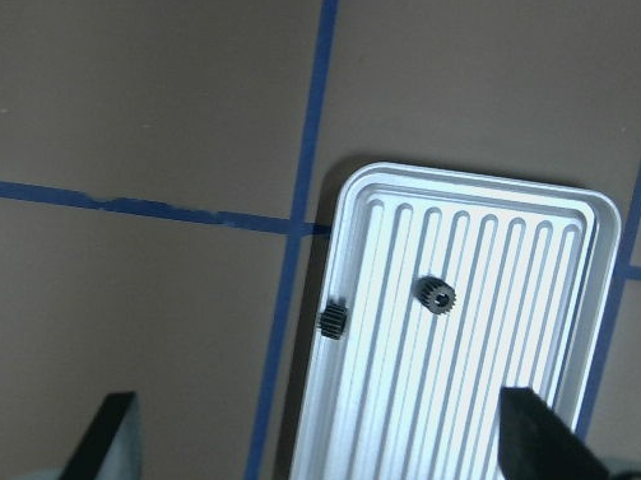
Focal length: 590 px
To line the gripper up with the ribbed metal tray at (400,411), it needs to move 7.7 cm right.
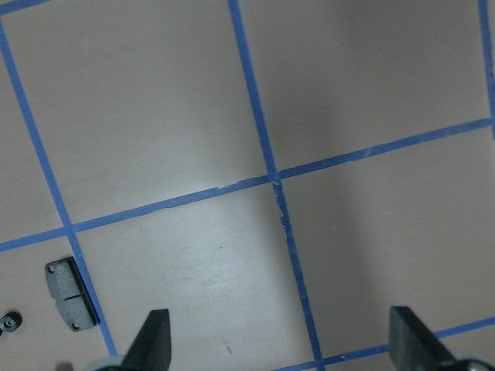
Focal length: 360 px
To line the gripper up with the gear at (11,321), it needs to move 29.6 cm left.
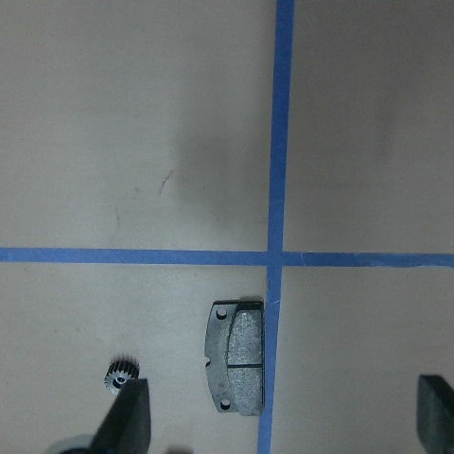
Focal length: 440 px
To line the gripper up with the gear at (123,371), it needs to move 9.9 cm left.
